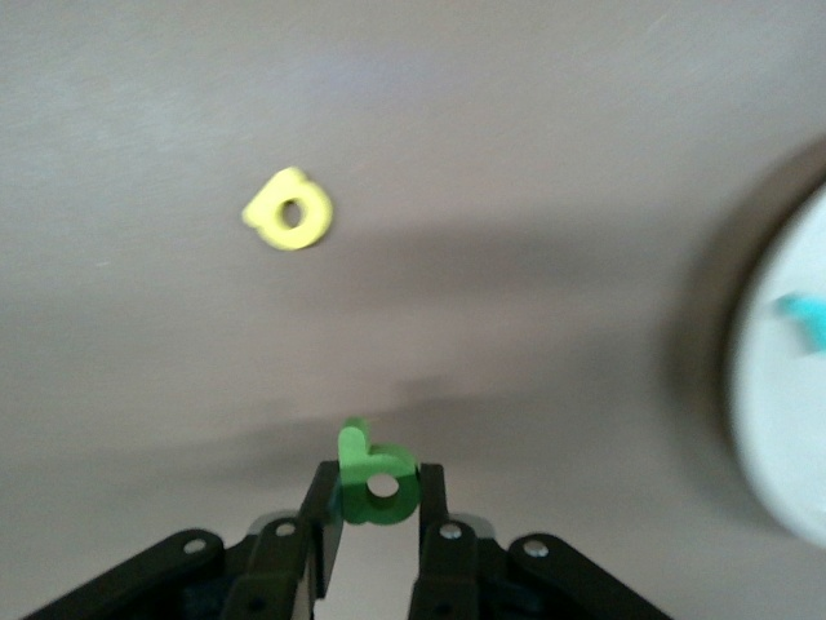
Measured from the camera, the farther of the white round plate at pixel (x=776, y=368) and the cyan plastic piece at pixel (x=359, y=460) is the white round plate.
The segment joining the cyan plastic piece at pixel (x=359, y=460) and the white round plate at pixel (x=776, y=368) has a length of 18.5 cm.
